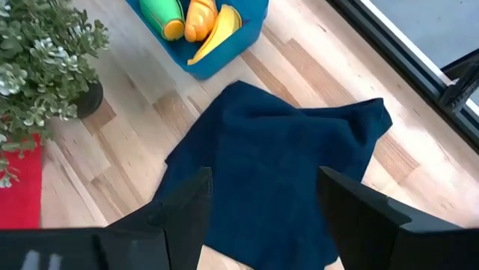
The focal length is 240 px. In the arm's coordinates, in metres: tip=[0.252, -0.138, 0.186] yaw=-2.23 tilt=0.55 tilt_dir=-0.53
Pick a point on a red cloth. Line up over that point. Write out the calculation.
Red cloth: pixel (19, 196)
Spot straight below the gripper: (265, 179)
Error right in the picture ≈ -0.304 m
Error up in the picture ≈ -0.023 m
Picture right, in the arm's axes = (cos(yaw), sin(yaw)) = (cos(-2.23), sin(-2.23)) = (-0.612, -0.790)
Picture up, in the arm's axes = (-sin(yaw), cos(yaw)) = (0.790, -0.612)
Move = error right * picture right + error up * picture up = -0.304 * (-0.612, -0.790) + (-0.023) * (0.790, -0.612) = (0.168, 0.254) m
Target = tip + move = (0.252, -0.138) + (0.168, 0.254) = (0.420, 0.116) m
Length of the move = sqrt(0.168^2 + 0.254^2) = 0.305 m
Lined up before the move (within 0.02 m)? 0.305 >= 0.02, so no
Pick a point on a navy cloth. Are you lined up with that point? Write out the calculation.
Navy cloth: pixel (263, 141)
Spot straight below the gripper: (265, 179)
Error right in the picture ≈ -0.001 m
Error up in the picture ≈ 0.044 m
Picture right, in the arm's axes = (cos(yaw), sin(yaw)) = (cos(-2.23), sin(-2.23)) = (-0.612, -0.790)
Picture up, in the arm's axes = (-sin(yaw), cos(yaw)) = (0.790, -0.612)
Move = error right * picture right + error up * picture up = -0.001 * (-0.612, -0.790) + 0.044 * (0.790, -0.612) = (0.035, -0.026) m
Target = tip + move = (0.252, -0.138) + (0.035, -0.026) = (0.287, -0.164) m
Length of the move = sqrt(0.035^2 + (-0.026)^2) = 0.044 m
Lined up (within 0.02 m)? 0.044 >= 0.02, so no
